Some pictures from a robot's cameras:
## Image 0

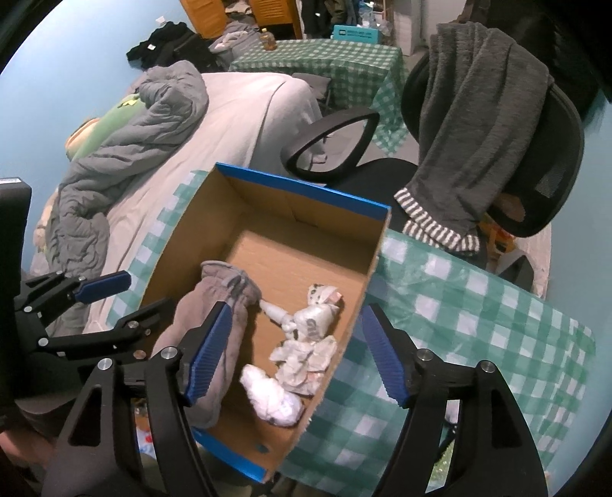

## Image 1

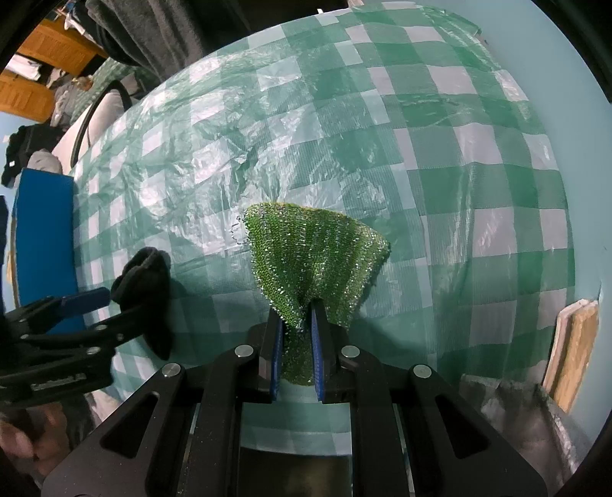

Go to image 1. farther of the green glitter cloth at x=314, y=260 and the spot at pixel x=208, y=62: The spot at pixel x=208, y=62.
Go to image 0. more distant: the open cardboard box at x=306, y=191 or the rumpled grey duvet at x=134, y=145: The rumpled grey duvet.
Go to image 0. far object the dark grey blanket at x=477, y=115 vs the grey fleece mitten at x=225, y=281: The dark grey blanket.
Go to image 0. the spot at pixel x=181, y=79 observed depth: 862 millimetres.
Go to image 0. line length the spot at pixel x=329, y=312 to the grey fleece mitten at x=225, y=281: 127 millimetres.
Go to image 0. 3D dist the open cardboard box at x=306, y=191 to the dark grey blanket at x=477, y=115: 426 millimetres.
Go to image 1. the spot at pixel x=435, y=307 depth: 124 millimetres.
